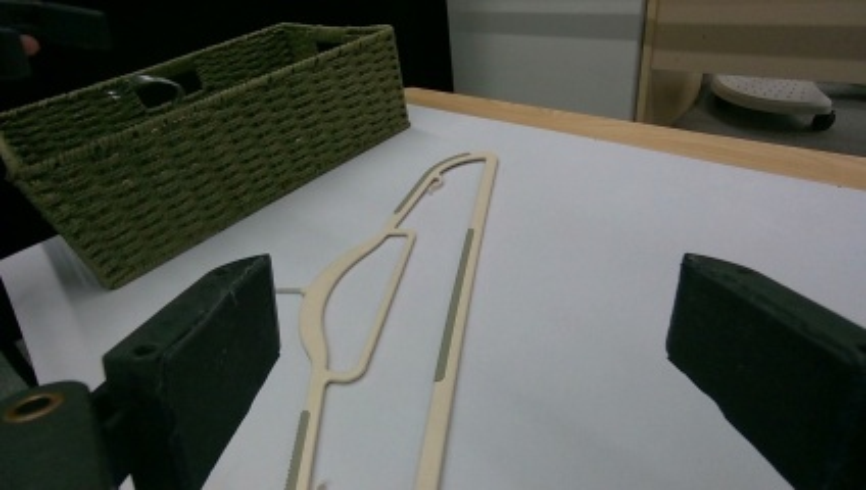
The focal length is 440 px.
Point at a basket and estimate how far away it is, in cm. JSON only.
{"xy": [152, 156], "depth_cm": 37.6}
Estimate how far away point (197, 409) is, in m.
0.066
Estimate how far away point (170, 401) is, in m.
0.060
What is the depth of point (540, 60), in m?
1.538
